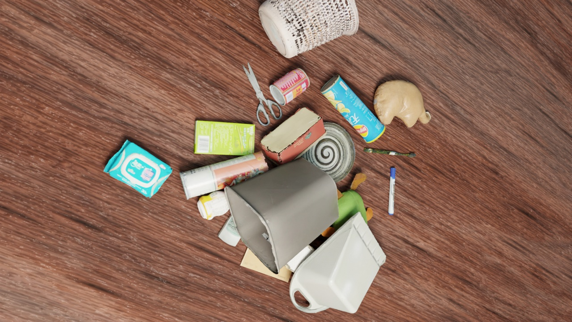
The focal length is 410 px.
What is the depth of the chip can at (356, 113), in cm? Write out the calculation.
Edges: (327, 81), (378, 138)
True span across the view ≈ 22.2 cm
Span in pixels = √((378 - 327)² + (138 - 81)²) = 76 px
Depth = focal length · true span / span in pixels = 410 · 22.2 / 76 = 119.8 cm
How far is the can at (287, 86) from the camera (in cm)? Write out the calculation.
Edges: (273, 97), (306, 74)
True span across the view ≈ 11.0 cm
Span in pixels = √((306 - 273)² + (97 - 74)²) = 40 px
Depth = focal length · true span / span in pixels = 410 · 11.0 / 40 = 112.8 cm
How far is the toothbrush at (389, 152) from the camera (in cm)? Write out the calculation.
Edges: (363, 150), (415, 155)
True span across the view ≈ 16.2 cm
Span in pixels = √((415 - 363)² + (155 - 150)²) = 52 px
Depth = focal length · true span / span in pixels = 410 · 16.2 / 52 = 127.7 cm
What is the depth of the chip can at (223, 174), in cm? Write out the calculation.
Edges: (182, 186), (266, 162)
True span across the view ≈ 22.0 cm
Span in pixels = √((266 - 182)² + (186 - 162)²) = 87 px
Depth = focal length · true span / span in pixels = 410 · 22.0 / 87 = 103.7 cm
